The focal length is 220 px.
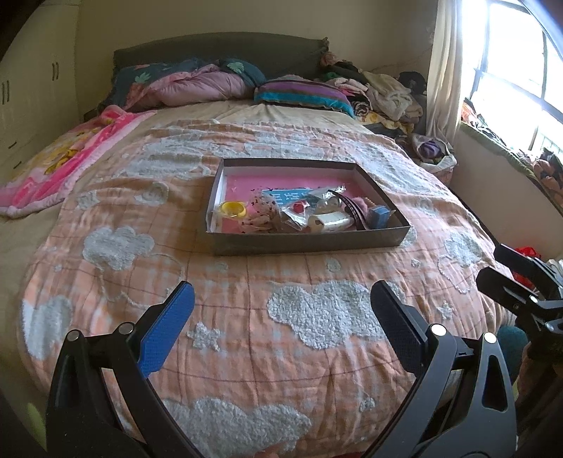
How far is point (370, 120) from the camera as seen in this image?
1524mm

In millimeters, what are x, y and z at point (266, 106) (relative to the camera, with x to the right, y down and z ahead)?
(-78, -651, 1072)

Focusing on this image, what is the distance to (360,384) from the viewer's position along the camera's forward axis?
170mm

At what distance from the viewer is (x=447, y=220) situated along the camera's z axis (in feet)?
1.35

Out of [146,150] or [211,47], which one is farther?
[211,47]

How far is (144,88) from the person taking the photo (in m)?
0.88

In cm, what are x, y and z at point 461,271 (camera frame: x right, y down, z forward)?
(33.6, 8.8, 29.1)

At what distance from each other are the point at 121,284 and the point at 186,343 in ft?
0.39

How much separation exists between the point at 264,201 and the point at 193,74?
4.136ft

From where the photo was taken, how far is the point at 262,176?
441 mm

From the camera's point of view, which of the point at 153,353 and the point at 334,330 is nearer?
the point at 153,353

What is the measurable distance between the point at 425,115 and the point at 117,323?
2213 millimetres

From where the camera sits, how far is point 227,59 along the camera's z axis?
3.555ft

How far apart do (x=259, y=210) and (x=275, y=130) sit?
494mm

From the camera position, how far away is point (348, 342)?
205mm

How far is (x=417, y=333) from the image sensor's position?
2.50 inches

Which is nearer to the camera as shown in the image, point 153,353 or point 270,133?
point 153,353
